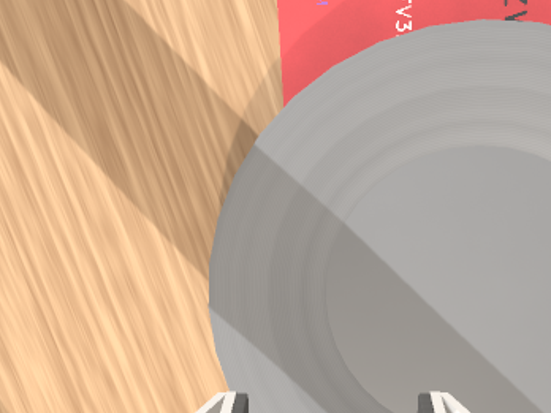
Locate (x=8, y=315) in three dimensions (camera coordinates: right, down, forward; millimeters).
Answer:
(-137, 57, 376)

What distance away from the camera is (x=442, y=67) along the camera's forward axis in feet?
0.95

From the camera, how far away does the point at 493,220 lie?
0.31 meters

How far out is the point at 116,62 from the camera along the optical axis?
339 millimetres

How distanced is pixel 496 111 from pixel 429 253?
0.233ft

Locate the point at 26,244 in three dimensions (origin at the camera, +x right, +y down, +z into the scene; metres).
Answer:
(-0.125, 0.020, 0.366)

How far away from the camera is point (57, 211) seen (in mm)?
359

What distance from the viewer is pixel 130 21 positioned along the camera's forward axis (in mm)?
334

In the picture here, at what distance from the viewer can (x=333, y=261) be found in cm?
32.8

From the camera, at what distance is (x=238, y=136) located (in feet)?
1.09

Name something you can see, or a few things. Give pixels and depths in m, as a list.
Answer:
- plate (493, 269): 0.313 m

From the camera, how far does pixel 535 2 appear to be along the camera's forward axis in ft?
0.96
